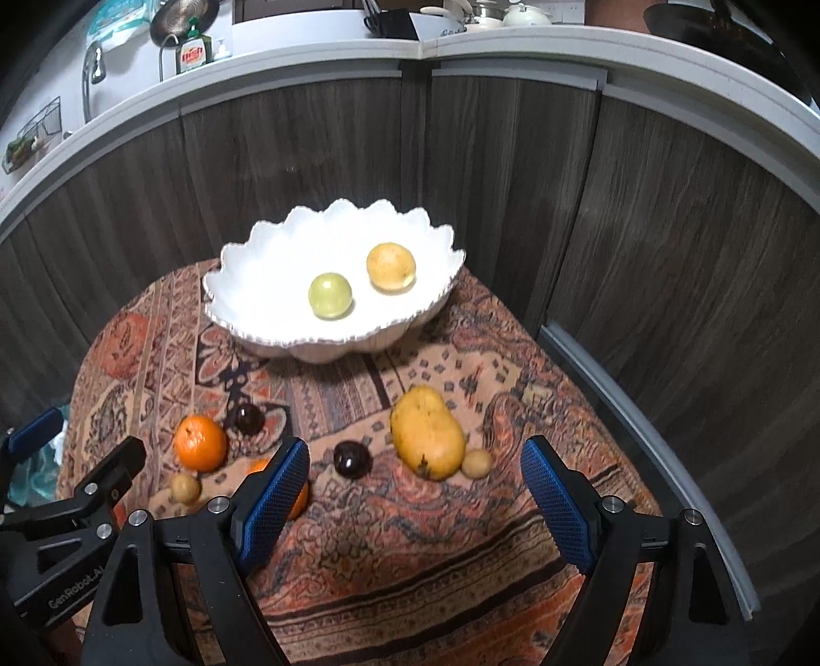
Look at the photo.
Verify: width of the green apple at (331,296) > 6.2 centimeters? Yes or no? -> No
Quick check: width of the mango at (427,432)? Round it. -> 5 centimeters
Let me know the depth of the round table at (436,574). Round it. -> 17 centimeters
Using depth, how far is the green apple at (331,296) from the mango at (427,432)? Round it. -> 17 centimeters
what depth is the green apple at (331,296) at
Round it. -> 31 centimeters
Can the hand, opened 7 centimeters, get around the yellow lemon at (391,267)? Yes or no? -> Yes
